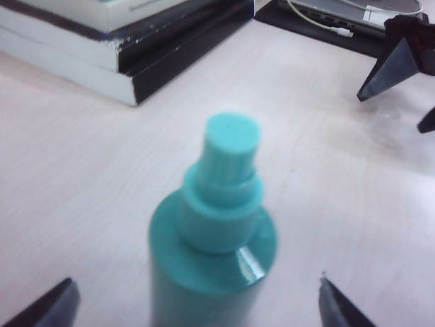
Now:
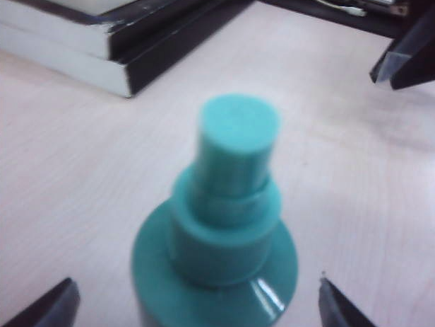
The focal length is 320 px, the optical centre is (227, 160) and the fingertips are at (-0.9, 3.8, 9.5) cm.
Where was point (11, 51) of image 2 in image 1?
[27, 60]
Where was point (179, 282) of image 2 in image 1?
[186, 250]
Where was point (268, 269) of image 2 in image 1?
[253, 244]
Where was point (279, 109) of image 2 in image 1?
[270, 121]
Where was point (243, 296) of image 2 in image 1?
[235, 262]
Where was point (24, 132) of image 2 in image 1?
[38, 135]
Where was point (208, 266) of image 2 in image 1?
[209, 235]
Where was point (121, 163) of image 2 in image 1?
[128, 164]
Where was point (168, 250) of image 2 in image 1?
[178, 227]
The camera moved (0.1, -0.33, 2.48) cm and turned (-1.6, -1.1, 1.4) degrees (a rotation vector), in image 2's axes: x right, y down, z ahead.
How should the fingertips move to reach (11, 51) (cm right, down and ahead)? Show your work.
Match in image 1: (27, 60)
Lens distortion: small
Without the rotation = (27, 60) rotated by (1.6, 1.1, -1.4) degrees = (31, 56)
Disparity in x = 31 - 11 = 20 px
Pixels from centre = 31 - 227 = -196 px
Depth = (focal length * move right - pixels from centre * move ahead) / disparity = (320 * 0.1 - (-196) * 2.48) / 20 = (32 - (-486.08)) / 20 = 518.08 / 20 = 25.9 cm
Right of the camera = (x - centre x) * depth / focal length = (11 - 227) * 25.9 / 320 = -17.5 cm
Down from the camera = (y - centre y) * depth / focal length = (51 - 160) * 25.9 / 320 = -8.8 cm
Offset = (right, down, depth) - fingertips = (-17.5, -8.8, 25.9) - (-0.9, 3.8, 9.5) = (-16.6, -12.6, 16.4) cm
Between the fingers? no
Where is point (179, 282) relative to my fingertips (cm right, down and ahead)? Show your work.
Match in image 1: (186, 250)
Lens distortion: small
Without the rotation = (186, 250) rotated by (1.6, 1.1, -1.4) degrees = (195, 241)
Disparity in y = 241 - 282 = -41 px
Pixels from centre = 241 - 160 = 81 px
Depth = (focal length * move down - pixels from centre * move ahead) / disparity = (320 * (-0.33) - 81 * 2.48) / (-41) = (-105.6 - 200.88) / (-41) = -306.48 / (-41) = 7.5 cm
Right of the camera = (x - centre x) * depth / focal length = (179 - 227) * 7.5 / 320 = -1.1 cm
Down from the camera = (y - centre y) * depth / focal length = (282 - 160) * 7.5 / 320 = 2.9 cm
Offset = (right, down, depth) - fingertips = (-1.1, 2.9, 7.5) - (-0.9, 3.8, 9.5) = (-0.2, -0.9, -2.0) cm
Between the fingers? maybe
